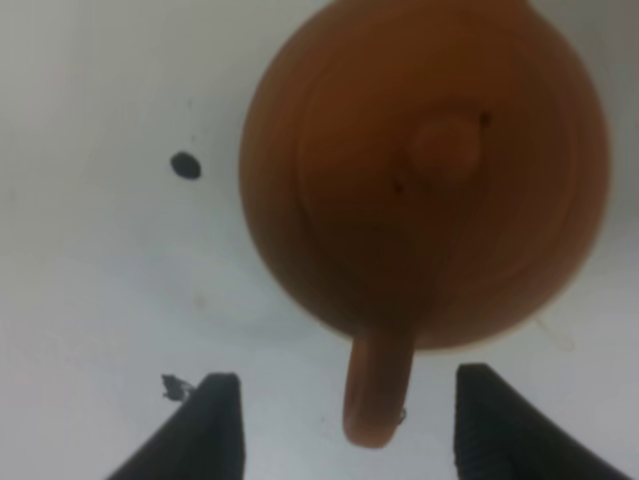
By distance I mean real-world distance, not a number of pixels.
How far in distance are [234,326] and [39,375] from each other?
6.8 cm

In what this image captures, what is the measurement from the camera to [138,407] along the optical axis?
20.8 cm

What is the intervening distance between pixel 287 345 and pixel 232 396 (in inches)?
3.80

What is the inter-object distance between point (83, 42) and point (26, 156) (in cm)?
4.2

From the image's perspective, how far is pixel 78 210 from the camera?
205 millimetres

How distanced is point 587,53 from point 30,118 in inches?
7.17

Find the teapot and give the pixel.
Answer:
(419, 170)

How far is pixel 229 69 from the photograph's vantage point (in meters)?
0.201

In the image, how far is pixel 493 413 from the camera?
0.095 metres

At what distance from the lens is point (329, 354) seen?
8.03 inches

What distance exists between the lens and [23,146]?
0.204 metres

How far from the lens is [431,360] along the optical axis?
20.3 cm

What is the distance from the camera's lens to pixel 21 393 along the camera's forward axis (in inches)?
8.23

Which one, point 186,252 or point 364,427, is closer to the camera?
point 364,427

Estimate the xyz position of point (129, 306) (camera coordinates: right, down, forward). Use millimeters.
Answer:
(-65, 22, 206)

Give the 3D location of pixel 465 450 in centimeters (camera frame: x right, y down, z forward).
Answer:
(2.6, 3.8, 11.1)
